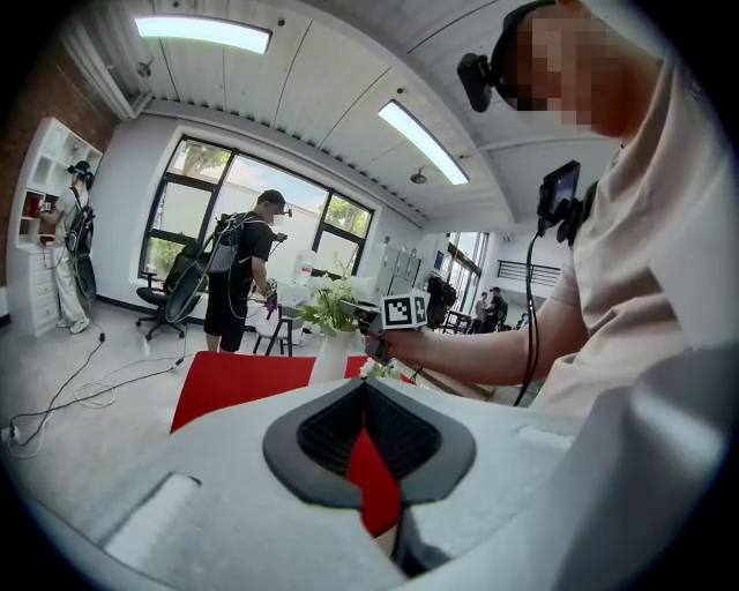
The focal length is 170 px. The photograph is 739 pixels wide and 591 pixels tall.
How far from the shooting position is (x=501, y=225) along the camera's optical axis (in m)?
2.345

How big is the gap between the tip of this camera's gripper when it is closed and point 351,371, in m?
0.652

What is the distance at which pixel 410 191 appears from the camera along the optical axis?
2.800m

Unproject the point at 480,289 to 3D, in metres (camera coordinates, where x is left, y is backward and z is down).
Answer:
(-3.066, -4.179, -0.100)

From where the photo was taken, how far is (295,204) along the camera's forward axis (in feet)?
8.628

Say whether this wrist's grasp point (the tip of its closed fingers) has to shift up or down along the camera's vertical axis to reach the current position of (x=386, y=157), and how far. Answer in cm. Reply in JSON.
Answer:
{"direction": "up", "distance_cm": 196.6}

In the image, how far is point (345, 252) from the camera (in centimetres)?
331.3

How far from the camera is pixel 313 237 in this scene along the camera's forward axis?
289.9 cm

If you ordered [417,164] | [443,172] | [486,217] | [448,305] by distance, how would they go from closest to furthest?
[443,172]
[417,164]
[486,217]
[448,305]

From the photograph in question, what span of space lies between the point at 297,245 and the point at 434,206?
2.662 meters

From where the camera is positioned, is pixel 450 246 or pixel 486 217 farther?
pixel 450 246

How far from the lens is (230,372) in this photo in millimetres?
440

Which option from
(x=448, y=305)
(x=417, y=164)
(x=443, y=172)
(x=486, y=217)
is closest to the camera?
(x=443, y=172)

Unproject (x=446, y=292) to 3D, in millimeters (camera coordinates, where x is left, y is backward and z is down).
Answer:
(-1716, -3545, -6)

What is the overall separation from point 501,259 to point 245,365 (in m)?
5.596

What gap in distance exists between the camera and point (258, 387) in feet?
1.415

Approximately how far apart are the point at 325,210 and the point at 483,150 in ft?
8.052

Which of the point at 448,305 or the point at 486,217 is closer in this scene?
the point at 486,217

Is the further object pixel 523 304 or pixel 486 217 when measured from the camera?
pixel 523 304

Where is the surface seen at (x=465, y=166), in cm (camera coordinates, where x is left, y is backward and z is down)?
(-127.9, -177.4, -162.1)

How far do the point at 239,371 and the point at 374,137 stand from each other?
8.504ft

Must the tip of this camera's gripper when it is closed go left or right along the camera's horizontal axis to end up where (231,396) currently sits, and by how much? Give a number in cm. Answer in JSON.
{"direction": "left", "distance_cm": 36.2}

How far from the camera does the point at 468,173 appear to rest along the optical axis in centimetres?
187.7

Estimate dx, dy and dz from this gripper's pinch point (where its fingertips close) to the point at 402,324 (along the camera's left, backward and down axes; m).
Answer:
(-0.061, -0.214, 0.008)

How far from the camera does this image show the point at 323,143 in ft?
6.643

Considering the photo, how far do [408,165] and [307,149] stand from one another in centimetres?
150.3

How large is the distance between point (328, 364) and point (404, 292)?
2.954m
